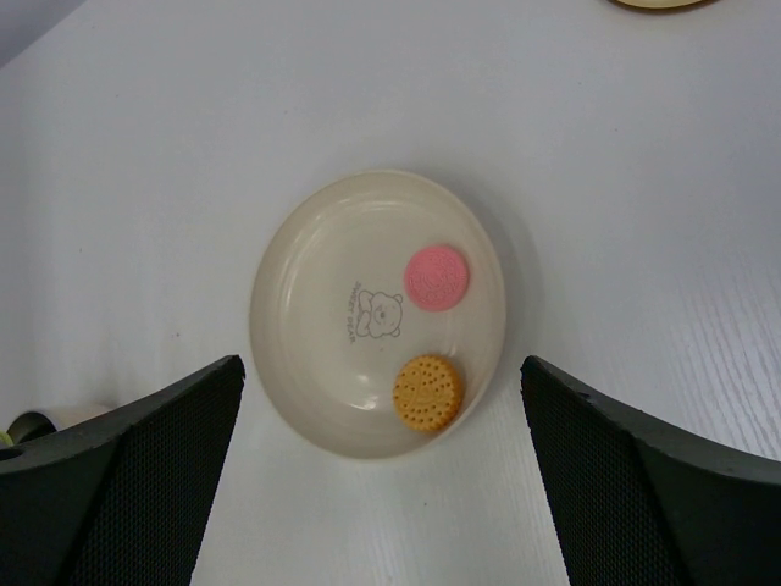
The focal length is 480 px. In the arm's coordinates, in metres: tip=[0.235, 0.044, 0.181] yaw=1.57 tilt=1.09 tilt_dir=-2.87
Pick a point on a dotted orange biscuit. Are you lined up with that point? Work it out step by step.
Dotted orange biscuit: pixel (430, 390)
Going straight down, the gripper lands at: (497, 366)
Error right in the image ≈ -0.043 m
Error up in the image ≈ -0.015 m
Image right, in the arm's axes = (cos(yaw), sin(yaw)) = (cos(1.57), sin(1.57)) = (0.001, 1.000)
Image up, in the arm's axes = (-sin(yaw), cos(yaw)) = (-1.000, 0.001)
Move = error right * image right + error up * image up = -0.043 * (0.001, 1.000) + (-0.015) * (-1.000, 0.001) = (0.015, -0.043) m
Target = tip + move = (0.235, 0.044) + (0.015, -0.043) = (0.250, 0.001) m
Length of the move = sqrt(0.015^2 + (-0.043)^2) = 0.046 m
Lined up (within 0.02 m)? 0.046 >= 0.02, so no
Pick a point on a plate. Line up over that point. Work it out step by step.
Plate: pixel (334, 261)
Going straight down, the gripper lands at: (497, 366)
Error right in the image ≈ -0.123 m
Error up in the image ≈ 0.076 m
Image right, in the arm's axes = (cos(yaw), sin(yaw)) = (cos(1.57), sin(1.57)) = (0.001, 1.000)
Image up, in the arm's axes = (-sin(yaw), cos(yaw)) = (-1.000, 0.001)
Move = error right * image right + error up * image up = -0.123 * (0.001, 1.000) + 0.076 * (-1.000, 0.001) = (-0.076, -0.123) m
Target = tip + move = (0.235, 0.044) + (-0.076, -0.123) = (0.159, -0.079) m
Length of the move = sqrt((-0.076)^2 + (-0.123)^2) = 0.145 m
Lined up already (within 0.02 m)? 0.145 >= 0.02, so no
